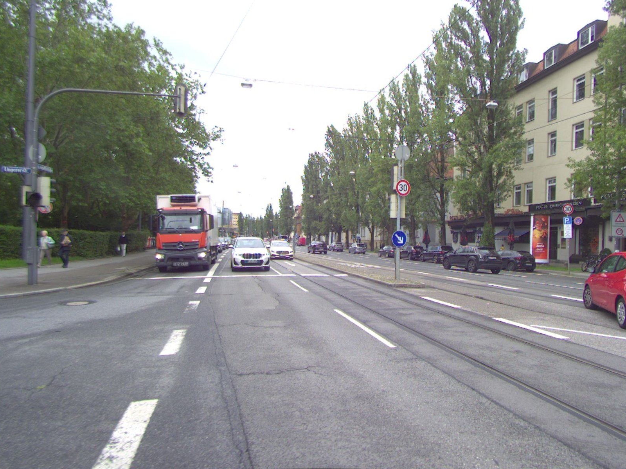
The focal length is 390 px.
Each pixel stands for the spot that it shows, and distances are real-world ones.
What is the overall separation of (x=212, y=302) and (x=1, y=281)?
726 cm

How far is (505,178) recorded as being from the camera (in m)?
42.6

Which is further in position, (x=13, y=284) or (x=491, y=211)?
(x=491, y=211)

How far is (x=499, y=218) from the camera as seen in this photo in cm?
4240

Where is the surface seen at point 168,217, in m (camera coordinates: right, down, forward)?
(-7.26, -0.81, 19.60)

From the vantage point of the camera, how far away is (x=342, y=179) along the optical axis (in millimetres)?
76164

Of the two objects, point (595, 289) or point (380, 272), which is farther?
point (380, 272)

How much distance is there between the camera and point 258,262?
59.4 feet

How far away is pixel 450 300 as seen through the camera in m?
9.58

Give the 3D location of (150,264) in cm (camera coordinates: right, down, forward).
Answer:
(-887, 157, 2121)

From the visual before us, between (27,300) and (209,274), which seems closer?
(27,300)

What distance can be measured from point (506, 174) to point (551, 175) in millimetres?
6198

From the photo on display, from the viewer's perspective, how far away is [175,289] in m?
11.1

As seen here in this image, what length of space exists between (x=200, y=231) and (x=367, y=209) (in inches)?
1839

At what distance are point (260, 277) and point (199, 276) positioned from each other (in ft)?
8.64

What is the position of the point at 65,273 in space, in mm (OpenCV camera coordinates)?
(-8976, 1364, 14246)

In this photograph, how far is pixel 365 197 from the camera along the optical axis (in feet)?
202

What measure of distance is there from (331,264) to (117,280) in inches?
397

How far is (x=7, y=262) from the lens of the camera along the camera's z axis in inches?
647

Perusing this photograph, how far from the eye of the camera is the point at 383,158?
51.4m

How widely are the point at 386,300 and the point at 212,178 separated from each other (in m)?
32.3

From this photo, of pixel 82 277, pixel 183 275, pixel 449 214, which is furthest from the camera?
pixel 449 214

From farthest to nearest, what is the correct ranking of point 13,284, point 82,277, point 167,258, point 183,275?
point 167,258
point 183,275
point 82,277
point 13,284
